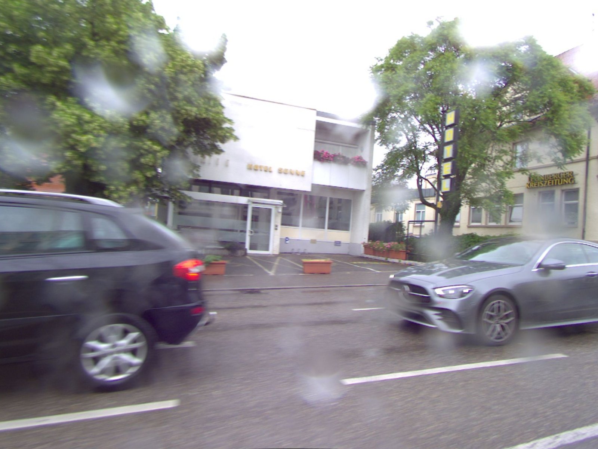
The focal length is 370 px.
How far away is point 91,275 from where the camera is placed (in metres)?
3.11

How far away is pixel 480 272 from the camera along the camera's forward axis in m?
4.91

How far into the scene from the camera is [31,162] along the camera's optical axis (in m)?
9.49

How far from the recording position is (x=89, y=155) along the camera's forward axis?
920cm

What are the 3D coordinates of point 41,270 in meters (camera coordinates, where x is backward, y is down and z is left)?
(-3.01, 0.36, 2.12)

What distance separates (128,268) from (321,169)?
16137 mm

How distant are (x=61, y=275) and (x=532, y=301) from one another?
5.57 m

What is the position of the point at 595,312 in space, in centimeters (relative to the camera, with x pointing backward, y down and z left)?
(-566, 130, -453)

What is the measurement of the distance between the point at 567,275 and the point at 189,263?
5.22 m

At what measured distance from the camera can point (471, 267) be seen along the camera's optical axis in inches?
197

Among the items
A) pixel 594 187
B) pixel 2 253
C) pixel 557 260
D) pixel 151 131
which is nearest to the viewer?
pixel 2 253

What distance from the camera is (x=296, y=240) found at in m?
19.8

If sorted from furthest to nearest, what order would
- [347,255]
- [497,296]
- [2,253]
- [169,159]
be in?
[347,255]
[169,159]
[497,296]
[2,253]

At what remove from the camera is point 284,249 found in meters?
19.7

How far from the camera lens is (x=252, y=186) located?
20.0 meters

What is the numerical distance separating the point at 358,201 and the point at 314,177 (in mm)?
2978

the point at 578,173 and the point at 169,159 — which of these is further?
the point at 578,173

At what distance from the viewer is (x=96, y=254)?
10.8 ft

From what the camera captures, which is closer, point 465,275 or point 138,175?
point 465,275

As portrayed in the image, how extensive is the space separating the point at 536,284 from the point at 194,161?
1455 centimetres

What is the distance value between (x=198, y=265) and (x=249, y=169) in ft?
45.8

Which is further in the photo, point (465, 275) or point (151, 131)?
point (151, 131)

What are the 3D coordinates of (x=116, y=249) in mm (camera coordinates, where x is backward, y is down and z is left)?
(-3354, 219, 1677)
